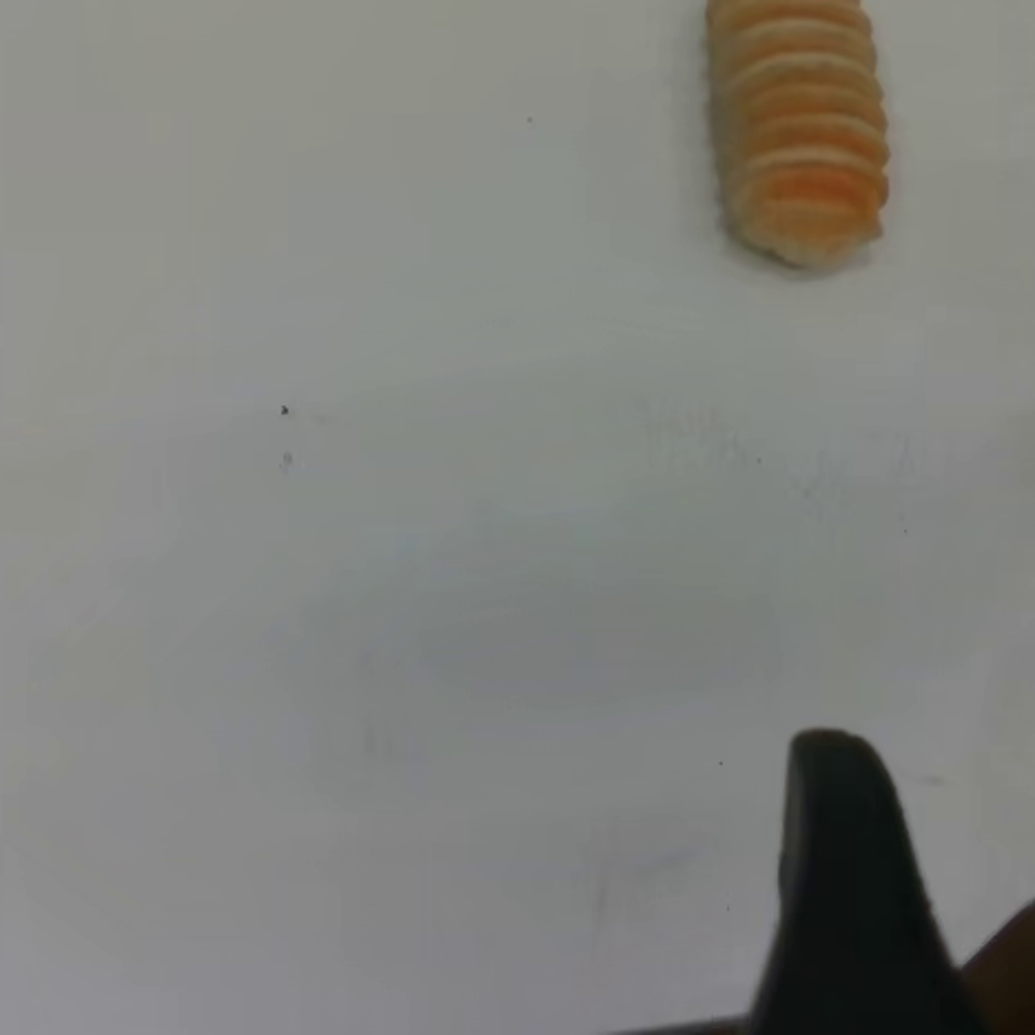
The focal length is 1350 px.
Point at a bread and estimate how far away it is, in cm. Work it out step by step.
Pixel: (798, 107)
Edges: (710, 124), (884, 114)
Size in pixels = sqrt((884 - 710)^2 + (124 - 114)^2) = 174 px
Real size ≈ 6.9 cm
Depth = focal length * real size / size in pixels = 1350 * 6.9 / 174 = 53.5 cm
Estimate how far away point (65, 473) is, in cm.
49.2
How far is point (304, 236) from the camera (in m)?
0.537
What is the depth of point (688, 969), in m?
0.410
